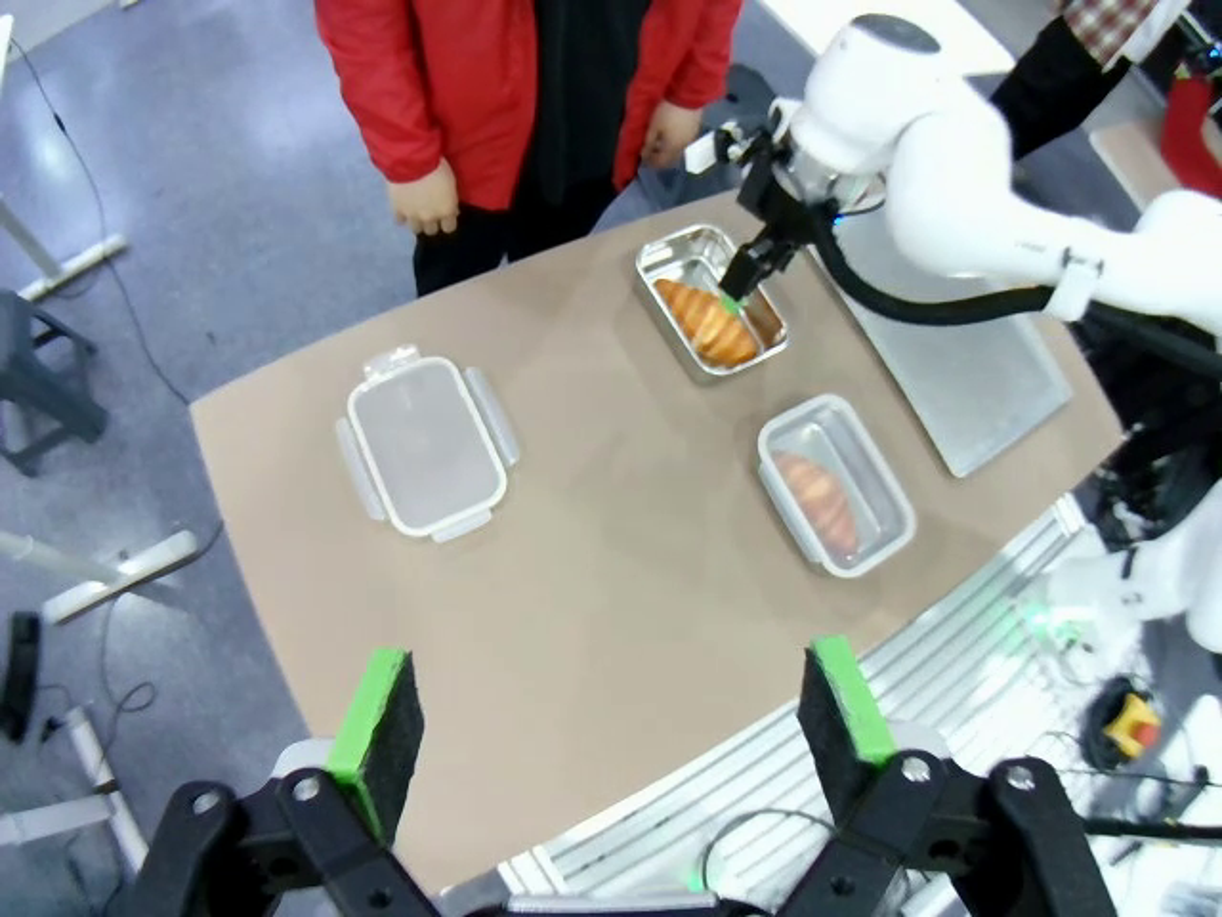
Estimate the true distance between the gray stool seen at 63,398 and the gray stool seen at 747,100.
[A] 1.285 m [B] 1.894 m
B
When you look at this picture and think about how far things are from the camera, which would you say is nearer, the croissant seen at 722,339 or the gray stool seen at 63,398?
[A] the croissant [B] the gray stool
A
